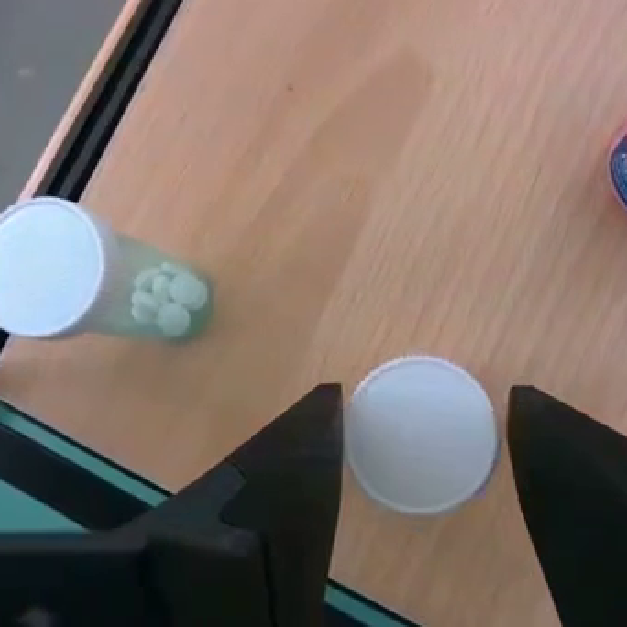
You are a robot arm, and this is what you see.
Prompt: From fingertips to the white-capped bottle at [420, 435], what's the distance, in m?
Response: 0.013 m

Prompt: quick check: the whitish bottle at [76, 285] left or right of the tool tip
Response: left

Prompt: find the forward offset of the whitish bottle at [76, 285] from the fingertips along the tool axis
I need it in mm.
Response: 9 mm

